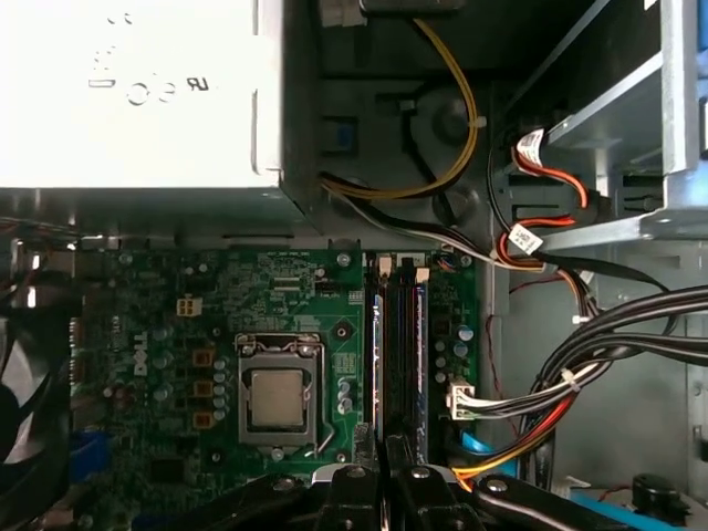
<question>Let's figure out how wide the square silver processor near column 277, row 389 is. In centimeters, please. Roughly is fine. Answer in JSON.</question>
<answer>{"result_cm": 3}</answer>
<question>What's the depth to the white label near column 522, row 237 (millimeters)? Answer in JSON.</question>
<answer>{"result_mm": 193}</answer>
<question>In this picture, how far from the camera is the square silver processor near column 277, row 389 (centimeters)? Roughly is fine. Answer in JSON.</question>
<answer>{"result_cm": 25}</answer>
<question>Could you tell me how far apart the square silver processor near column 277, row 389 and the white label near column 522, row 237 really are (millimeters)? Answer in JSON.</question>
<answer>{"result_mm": 158}</answer>
